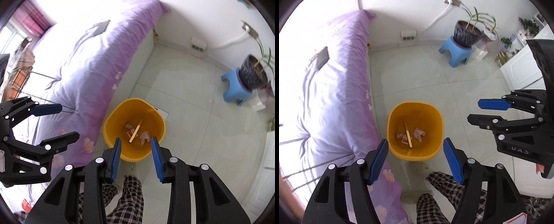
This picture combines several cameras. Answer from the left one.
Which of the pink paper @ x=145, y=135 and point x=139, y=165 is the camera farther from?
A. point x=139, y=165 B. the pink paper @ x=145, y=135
A

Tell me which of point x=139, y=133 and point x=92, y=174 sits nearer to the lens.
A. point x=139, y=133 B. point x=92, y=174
B

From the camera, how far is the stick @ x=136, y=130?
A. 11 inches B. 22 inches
B

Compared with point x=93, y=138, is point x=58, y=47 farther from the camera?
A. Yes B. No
A

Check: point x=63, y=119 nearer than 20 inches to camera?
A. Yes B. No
A

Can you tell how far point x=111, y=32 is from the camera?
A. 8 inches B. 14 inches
B

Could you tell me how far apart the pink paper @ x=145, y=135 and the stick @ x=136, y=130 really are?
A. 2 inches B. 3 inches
A

